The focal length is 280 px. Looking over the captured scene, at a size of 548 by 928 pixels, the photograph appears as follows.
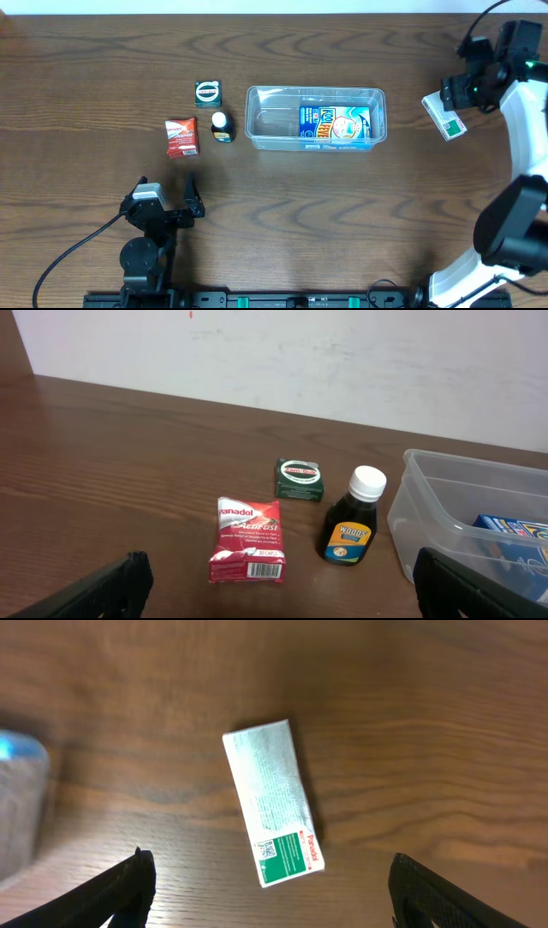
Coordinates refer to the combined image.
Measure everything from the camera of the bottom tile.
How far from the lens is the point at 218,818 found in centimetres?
23.4

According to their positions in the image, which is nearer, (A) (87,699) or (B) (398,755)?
(A) (87,699)

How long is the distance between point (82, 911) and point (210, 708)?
186 millimetres

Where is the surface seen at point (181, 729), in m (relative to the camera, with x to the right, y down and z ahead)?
(-0.074, -0.036, 0.229)

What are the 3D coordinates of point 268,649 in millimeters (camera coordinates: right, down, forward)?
(-3, -105, 234)

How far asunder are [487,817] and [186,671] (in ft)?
0.988

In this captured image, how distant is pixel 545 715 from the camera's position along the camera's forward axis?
0.856 ft

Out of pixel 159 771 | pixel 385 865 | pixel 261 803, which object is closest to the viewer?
pixel 261 803

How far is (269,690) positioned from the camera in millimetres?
235

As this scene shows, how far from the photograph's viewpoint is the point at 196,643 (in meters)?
0.228

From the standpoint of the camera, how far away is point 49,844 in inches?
8.72

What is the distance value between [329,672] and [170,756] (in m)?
0.153

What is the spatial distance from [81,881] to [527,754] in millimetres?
413

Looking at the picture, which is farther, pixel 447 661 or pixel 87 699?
pixel 447 661

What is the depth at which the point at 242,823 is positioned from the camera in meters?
0.236

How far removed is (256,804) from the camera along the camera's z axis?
0.681 feet

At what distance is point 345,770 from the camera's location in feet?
0.798
